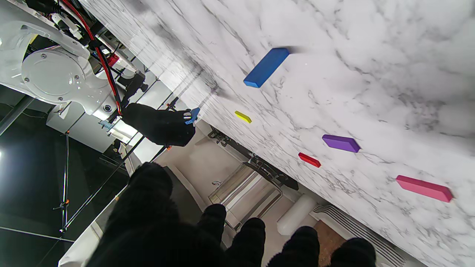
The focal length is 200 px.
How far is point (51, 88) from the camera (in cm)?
31.0
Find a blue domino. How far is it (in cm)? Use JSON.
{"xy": [266, 67], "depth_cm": 18.3}
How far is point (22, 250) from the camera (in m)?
2.492
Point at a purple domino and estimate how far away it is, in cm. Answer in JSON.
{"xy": [337, 142], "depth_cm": 25.0}
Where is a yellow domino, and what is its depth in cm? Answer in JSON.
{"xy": [245, 118], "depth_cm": 46.6}
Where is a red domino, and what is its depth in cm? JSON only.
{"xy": [307, 158], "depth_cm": 39.6}
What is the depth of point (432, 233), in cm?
29.0
